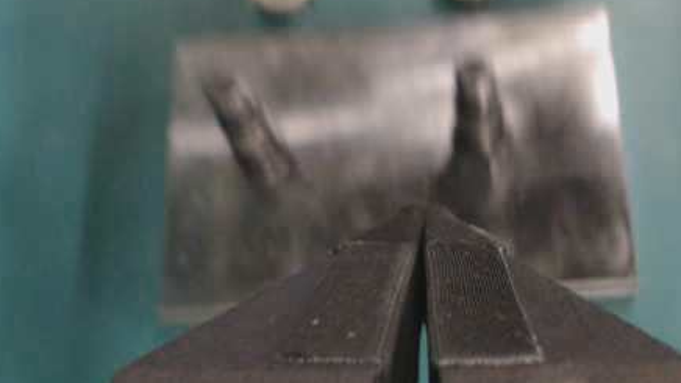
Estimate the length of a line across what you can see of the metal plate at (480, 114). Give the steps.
Real span ≈ 14.8 cm
Edge pixels: (167, 178), (621, 150)
Span in the image = √((621 − 167)² + (178 − 150)²) = 455 px
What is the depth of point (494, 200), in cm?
31.5
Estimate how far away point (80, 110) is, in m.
0.365
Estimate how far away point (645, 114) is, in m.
0.346
